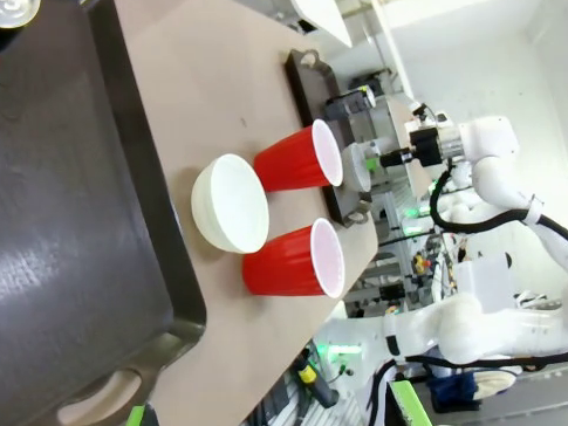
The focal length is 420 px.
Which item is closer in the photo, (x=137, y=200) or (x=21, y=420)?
(x=21, y=420)

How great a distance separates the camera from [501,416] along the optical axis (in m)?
3.261

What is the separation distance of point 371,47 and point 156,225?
3.778 meters

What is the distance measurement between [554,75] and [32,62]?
178.55 inches

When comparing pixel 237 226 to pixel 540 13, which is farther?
pixel 540 13

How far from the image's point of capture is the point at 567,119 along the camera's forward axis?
351.9 cm

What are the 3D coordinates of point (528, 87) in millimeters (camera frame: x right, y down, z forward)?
(2534, -1321, 3764)

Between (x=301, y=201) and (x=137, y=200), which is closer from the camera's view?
(x=137, y=200)

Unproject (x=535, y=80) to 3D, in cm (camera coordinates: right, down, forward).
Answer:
(260.8, -139.5, 371.7)

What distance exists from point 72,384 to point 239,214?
0.260m

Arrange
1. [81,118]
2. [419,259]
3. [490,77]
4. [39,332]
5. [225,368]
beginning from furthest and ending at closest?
[490,77]
[419,259]
[225,368]
[81,118]
[39,332]

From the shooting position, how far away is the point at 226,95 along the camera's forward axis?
23.37 inches

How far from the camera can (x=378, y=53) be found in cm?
370.1

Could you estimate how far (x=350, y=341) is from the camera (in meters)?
1.011

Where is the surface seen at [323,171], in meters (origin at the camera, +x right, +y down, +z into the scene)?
(0.055, -0.057, 0.579)

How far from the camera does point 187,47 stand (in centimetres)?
52.8

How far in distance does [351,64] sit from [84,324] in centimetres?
391.2

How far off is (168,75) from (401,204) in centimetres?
242.7

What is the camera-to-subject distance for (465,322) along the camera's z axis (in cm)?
86.1

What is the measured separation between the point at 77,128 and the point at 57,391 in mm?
219

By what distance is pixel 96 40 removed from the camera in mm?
374

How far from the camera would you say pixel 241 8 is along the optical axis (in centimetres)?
71.5

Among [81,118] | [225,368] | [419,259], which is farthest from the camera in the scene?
[419,259]
